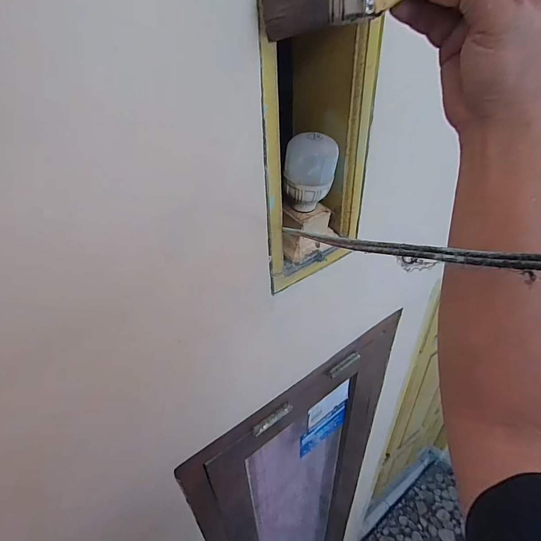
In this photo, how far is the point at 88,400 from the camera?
0.464m

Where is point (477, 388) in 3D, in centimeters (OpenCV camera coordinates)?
(14.8, 8.5, 25.1)

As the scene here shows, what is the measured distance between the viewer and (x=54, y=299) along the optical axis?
418mm

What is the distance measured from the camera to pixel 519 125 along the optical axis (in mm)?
232

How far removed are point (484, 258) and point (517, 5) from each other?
0.463ft

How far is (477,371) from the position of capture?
0.250m

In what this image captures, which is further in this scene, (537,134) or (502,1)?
(537,134)

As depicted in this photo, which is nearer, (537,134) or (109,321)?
(537,134)

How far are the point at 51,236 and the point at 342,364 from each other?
20.29 inches

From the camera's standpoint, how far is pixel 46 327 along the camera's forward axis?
41.3cm

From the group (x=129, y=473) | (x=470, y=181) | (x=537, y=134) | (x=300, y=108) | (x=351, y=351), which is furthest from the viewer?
(x=351, y=351)

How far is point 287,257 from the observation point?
0.419 m

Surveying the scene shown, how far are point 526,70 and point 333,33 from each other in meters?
0.208

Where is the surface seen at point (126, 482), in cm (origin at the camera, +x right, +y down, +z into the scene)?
(-22.0, 32.3, 48.5)

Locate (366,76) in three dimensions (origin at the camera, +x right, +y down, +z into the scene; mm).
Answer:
(98, -202, 364)

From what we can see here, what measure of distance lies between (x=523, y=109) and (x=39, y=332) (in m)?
0.521

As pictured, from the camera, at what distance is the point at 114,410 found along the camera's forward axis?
491mm

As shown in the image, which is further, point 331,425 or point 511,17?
point 331,425

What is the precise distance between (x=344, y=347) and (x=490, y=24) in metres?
0.496

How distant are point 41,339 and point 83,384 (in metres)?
0.096

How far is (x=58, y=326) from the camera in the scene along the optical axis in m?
0.427

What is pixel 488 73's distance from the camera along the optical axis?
223 mm

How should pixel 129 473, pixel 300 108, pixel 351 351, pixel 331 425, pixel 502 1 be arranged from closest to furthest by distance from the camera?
1. pixel 502 1
2. pixel 300 108
3. pixel 129 473
4. pixel 351 351
5. pixel 331 425
